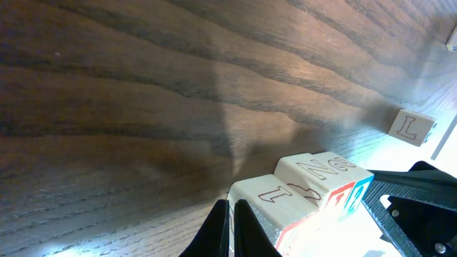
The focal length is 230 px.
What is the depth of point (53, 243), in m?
0.063
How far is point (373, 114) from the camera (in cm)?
19.1
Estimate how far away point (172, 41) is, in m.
0.060
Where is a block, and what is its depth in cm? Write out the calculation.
Location: (413, 125)
Edge pixels: (407, 141), (418, 113)
Apparent size = √((418 - 407)² + (141 - 113)²) = 30 px
True size ≈ 2.9 cm
Depth = focal length · true size / apparent size = 230 · 2.9 / 30 = 22.2 cm
